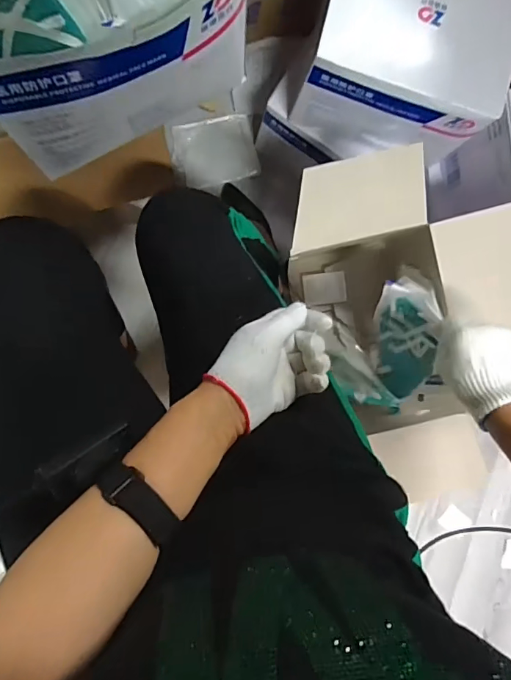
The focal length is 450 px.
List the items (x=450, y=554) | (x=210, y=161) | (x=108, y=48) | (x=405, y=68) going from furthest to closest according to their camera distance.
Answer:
(x=450, y=554) → (x=210, y=161) → (x=405, y=68) → (x=108, y=48)

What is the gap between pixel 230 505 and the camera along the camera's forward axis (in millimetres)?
342

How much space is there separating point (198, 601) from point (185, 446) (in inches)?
4.09

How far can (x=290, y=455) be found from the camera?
0.363 m

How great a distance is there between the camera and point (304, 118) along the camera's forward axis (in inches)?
28.81

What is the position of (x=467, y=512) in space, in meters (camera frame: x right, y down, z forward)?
(0.496, 0.405, 1.059)

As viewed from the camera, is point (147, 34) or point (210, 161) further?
point (210, 161)

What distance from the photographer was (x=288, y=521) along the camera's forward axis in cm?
34.0

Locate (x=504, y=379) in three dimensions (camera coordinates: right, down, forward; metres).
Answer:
(0.256, 0.041, 0.470)

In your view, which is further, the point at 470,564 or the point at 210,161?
the point at 470,564

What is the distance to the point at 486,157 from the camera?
70.1cm

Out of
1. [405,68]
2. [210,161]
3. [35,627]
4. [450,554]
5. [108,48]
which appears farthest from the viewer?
[450,554]

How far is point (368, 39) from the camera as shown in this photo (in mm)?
604

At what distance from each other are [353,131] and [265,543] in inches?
25.40

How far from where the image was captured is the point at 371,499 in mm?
413

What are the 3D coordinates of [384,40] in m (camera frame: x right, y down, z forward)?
(0.168, -0.391, 0.607)

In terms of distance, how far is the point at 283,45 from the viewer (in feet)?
3.010

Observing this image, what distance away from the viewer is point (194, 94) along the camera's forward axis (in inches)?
20.19

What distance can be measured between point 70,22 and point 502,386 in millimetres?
513

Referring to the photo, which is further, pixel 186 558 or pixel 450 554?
pixel 450 554

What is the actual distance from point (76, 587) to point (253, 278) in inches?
12.30

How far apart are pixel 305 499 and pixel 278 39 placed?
0.908 metres

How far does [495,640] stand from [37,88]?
1410 mm
